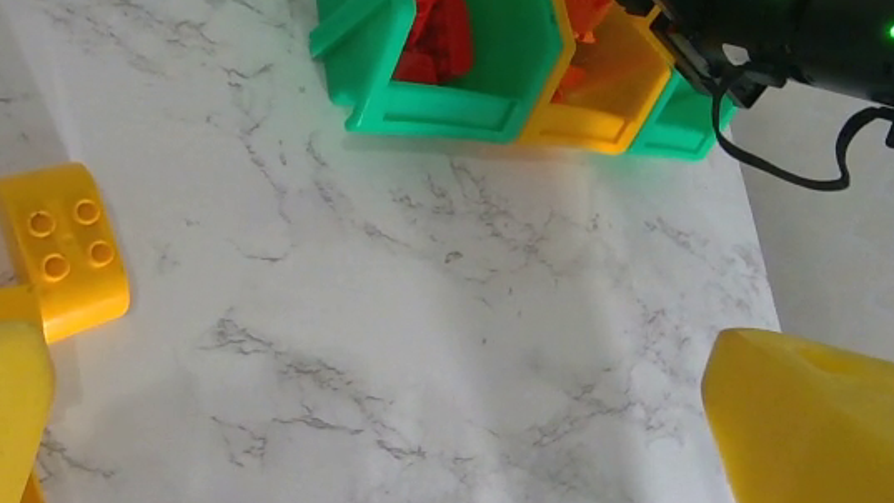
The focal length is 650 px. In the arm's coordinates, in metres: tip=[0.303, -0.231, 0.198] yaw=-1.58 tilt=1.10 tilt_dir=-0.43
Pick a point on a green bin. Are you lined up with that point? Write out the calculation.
Green bin: pixel (340, 25)
Spot straight below the gripper: (50, 410)
Error right in the picture: about 0.093 m
Error up in the picture: about 0.186 m
Picture right, in the arm's axes = (cos(yaw), sin(yaw)) = (cos(-1.58), sin(-1.58)) = (-0.009, -1.000)
Picture up, in the arm's axes = (-sin(yaw), cos(yaw)) = (1.000, -0.009)
Move = error right * picture right + error up * picture up = 0.093 * (-0.009, -1.000) + 0.186 * (1.000, -0.009) = (0.185, -0.095) m
Goal = tip + move = (0.303, -0.231) + (0.185, -0.095) = (0.488, -0.326) m
Distance to move = sqrt(0.185^2 + (-0.095)^2) = 0.208 m
Lined up (within 0.02 m)? 0.208 >= 0.02, so no
